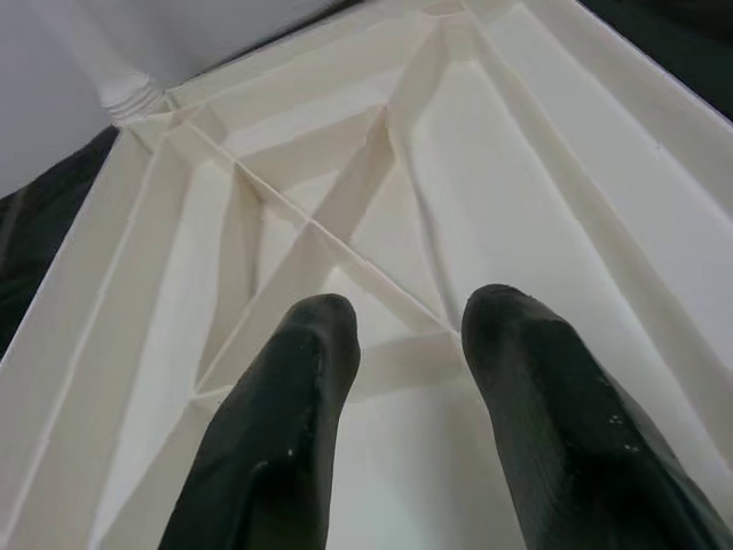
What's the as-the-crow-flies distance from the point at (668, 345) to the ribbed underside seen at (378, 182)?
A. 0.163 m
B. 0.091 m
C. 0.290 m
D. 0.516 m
A
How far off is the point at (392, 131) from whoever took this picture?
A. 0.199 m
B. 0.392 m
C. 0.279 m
C
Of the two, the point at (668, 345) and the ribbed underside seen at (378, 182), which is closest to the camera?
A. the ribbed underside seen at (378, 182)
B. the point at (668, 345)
B
